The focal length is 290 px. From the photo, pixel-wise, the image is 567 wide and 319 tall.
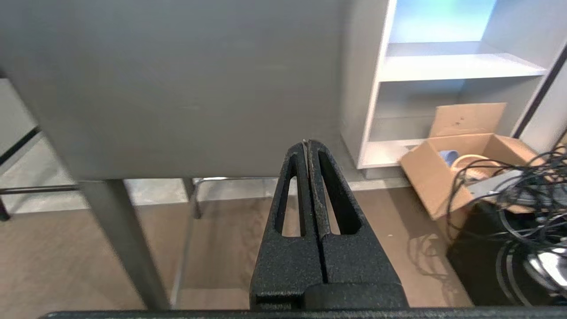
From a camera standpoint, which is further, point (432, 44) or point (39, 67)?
point (432, 44)

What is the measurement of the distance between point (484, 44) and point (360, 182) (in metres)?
0.725

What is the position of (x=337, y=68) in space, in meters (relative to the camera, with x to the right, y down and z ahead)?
(0.057, -0.100, 0.311)

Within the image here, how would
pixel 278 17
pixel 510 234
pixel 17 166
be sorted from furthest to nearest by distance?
pixel 17 166 > pixel 510 234 > pixel 278 17

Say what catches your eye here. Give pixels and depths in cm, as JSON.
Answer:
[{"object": "cardboard box", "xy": [447, 155], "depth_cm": 99.1}]

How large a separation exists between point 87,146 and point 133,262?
25.3cm

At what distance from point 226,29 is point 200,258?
2.566 feet

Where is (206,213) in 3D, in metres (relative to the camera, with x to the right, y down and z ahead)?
(-0.284, 0.192, 1.037)

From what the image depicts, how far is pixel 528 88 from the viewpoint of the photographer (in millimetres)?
956

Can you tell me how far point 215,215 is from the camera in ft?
3.391

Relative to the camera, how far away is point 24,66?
29.5 cm

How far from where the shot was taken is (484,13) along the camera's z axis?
107.9 cm

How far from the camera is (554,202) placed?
2.010ft

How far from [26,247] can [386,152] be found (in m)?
1.293

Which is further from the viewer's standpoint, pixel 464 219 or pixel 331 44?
pixel 464 219

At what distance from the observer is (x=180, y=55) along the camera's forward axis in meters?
0.293

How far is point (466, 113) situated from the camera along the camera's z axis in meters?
0.965

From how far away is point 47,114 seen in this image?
1.081 ft
